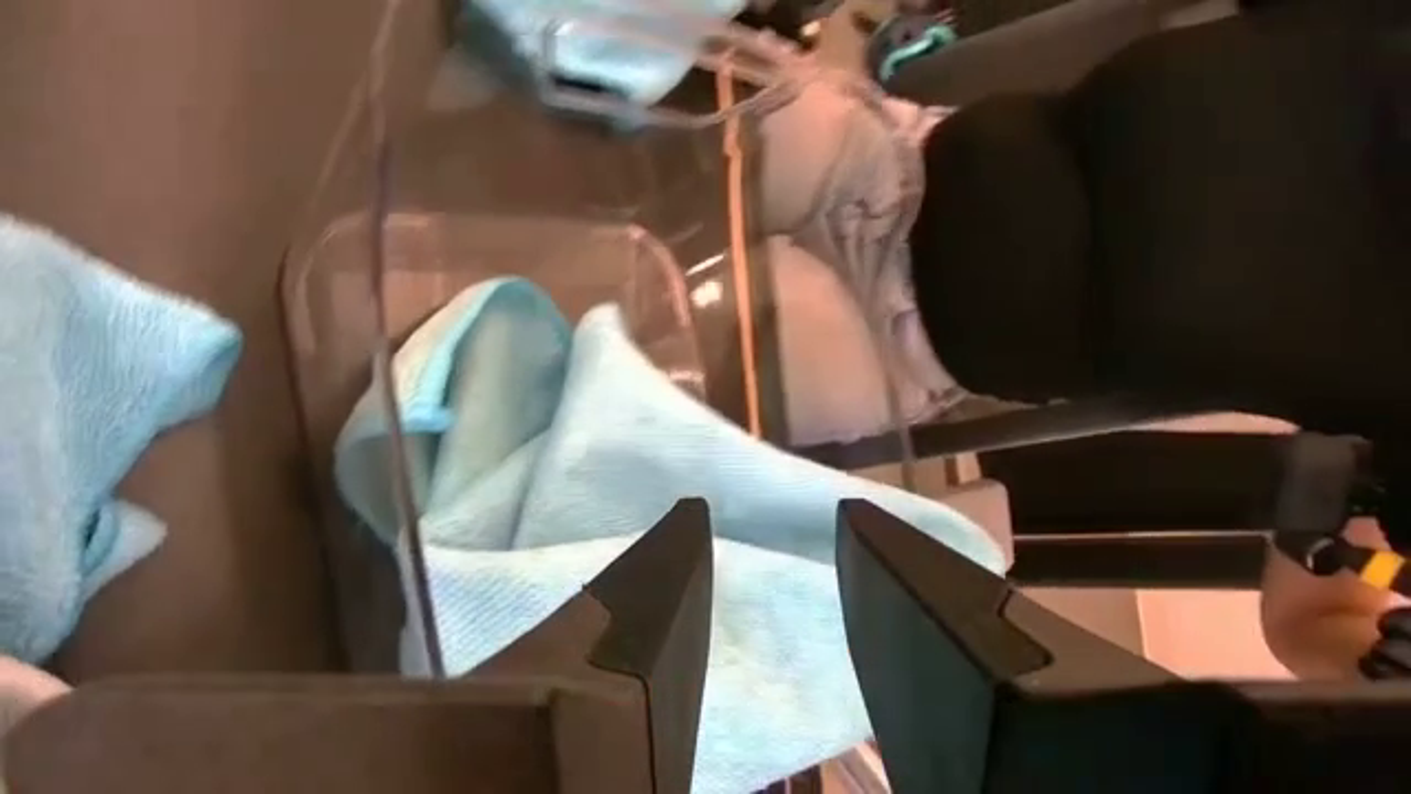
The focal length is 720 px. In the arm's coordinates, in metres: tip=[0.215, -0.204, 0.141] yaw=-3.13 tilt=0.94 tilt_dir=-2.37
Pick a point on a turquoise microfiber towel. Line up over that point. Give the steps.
Turquoise microfiber towel: at (561, 440)
Spot straight below the gripper: (479, 549)
Error right in the image ≈ 0.017 m
Error up in the image ≈ 0.028 m
Image right, in the arm's axes = (cos(yaw), sin(yaw)) = (cos(-3.13), sin(-3.13)) = (-1.000, -0.012)
Image up, in the arm's axes = (-sin(yaw), cos(yaw)) = (0.012, -1.000)
Move = error right * image right + error up * image up = 0.017 * (-1.000, -0.012) + 0.028 * (0.012, -1.000) = (-0.017, -0.028) m
Target = tip + move = (0.215, -0.204) + (-0.017, -0.028) = (0.198, -0.232) m
Length of the move = sqrt((-0.017)^2 + (-0.028)^2) = 0.033 m
Lined up before moving (within 0.02 m)? 0.033 >= 0.02, so no
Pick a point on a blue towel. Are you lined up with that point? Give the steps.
Blue towel: at (120, 353)
Spot straight below the gripper: (479, 549)
Error right in the image ≈ -0.075 m
Error up in the image ≈ 0.037 m
Image right, in the arm's axes = (cos(yaw), sin(yaw)) = (cos(-3.13), sin(-3.13)) = (-1.000, -0.012)
Image up, in the arm's axes = (-sin(yaw), cos(yaw)) = (0.012, -1.000)
Move = error right * image right + error up * image up = -0.075 * (-1.000, -0.012) + 0.037 * (0.012, -1.000) = (0.075, -0.036) m
Target = tip + move = (0.215, -0.204) + (0.075, -0.036) = (0.290, -0.240) m
Length of the move = sqrt(0.075^2 + (-0.036)^2) = 0.083 m
Lined up (within 0.02 m)? 0.083 >= 0.02, so no
